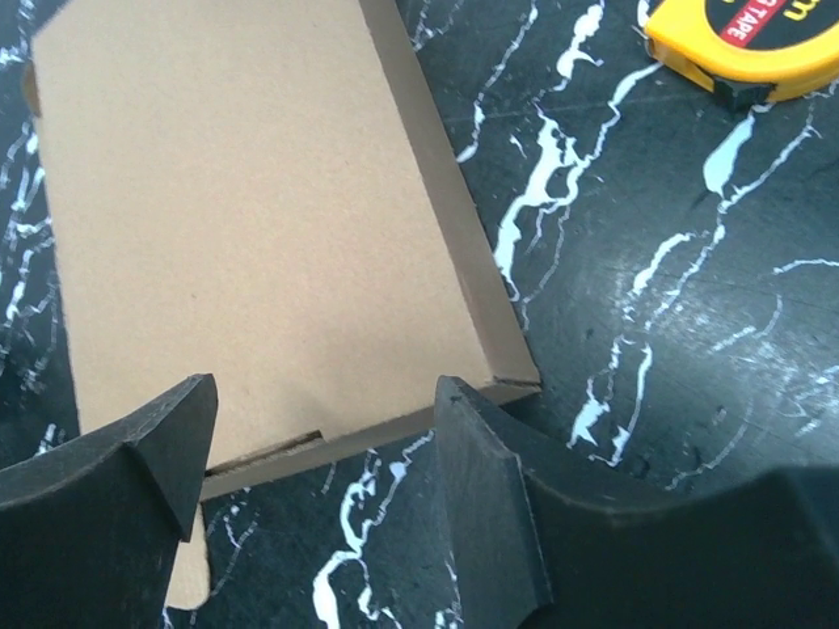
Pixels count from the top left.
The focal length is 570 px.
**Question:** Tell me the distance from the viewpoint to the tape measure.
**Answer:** about 6.8in

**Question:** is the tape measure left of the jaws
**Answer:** no

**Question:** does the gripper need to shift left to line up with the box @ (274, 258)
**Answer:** yes

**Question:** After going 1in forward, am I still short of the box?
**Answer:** yes

